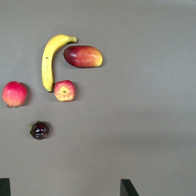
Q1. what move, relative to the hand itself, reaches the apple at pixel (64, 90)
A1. 27 millimetres left, 109 millimetres up, 416 millimetres forward

